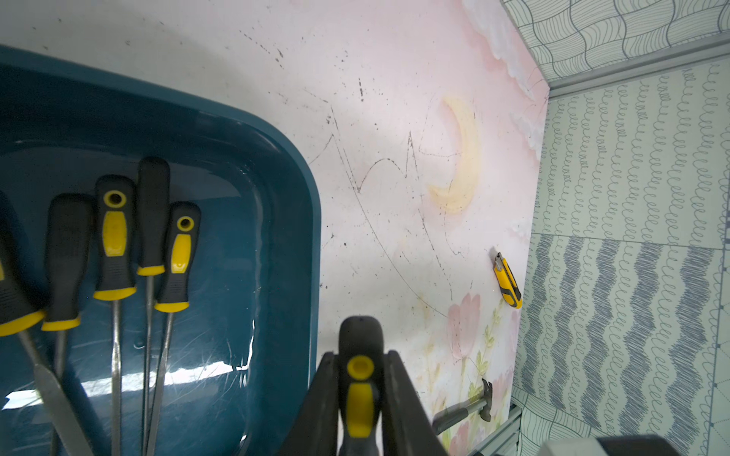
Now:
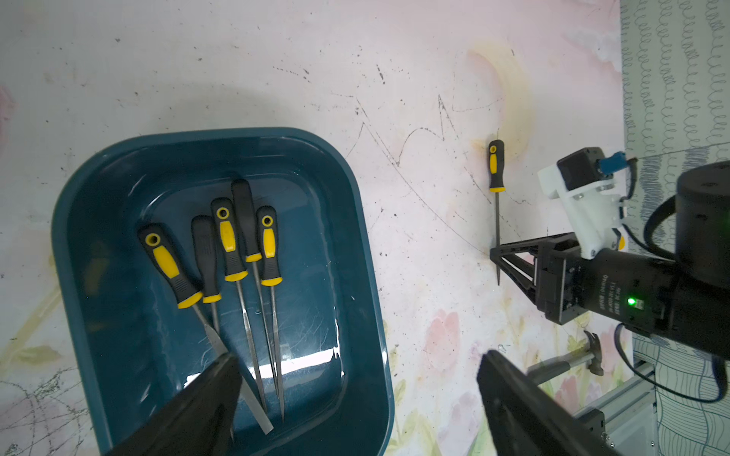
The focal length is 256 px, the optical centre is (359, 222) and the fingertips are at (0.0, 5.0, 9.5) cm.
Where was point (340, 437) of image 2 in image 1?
out of view
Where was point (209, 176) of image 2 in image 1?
[105, 141]
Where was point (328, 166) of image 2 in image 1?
[286, 172]
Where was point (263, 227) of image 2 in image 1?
[177, 230]
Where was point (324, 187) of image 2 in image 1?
[273, 195]
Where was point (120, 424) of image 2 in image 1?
out of view
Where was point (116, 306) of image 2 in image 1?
out of view
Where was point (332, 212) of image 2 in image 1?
[276, 228]
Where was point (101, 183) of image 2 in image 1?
out of view
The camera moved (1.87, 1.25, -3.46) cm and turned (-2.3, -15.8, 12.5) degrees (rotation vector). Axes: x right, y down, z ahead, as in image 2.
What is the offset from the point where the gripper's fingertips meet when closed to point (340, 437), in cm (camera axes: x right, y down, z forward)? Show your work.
Match in image 1: out of view, so can't triangulate
Estimated depth ≈ 21.5 cm
Right of the camera ≈ -1.6 cm
Down from the camera ≈ 16.9 cm
Offset = (right, down, depth) - fingertips = (-1.6, 16.9, 21.5) - (0.0, 5.0, 9.5) = (-1.6, 11.9, 12.0) cm
Is that point where the fingertips would close? no
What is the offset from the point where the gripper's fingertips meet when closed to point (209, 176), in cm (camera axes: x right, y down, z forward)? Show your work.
Match in image 1: (105, 141)
Lens distortion: small
Without the rotation = (105, 141) rotated by (2.3, 15.8, -12.5) degrees = (206, 186)
Shift in y = 186 - 176 = 10 px
Pixels from centre = 186 - 222 = -36 px
Depth = (focal length * move down - pixels from centre * move ahead) / shift = (256 * 1.25 - (-36) * (-3.46)) / 10 = (320 - 124.56) / 10 = 195.44 / 10 = 19.5 cm
Right of the camera ≈ -11.4 cm
Down from the camera ≈ -3.2 cm
Offset = (right, down, depth) - fingertips = (-11.4, -3.2, 19.5) - (0.0, 5.0, 9.5) = (-11.4, -8.2, 10.0) cm
Is that point where the fingertips would close? no
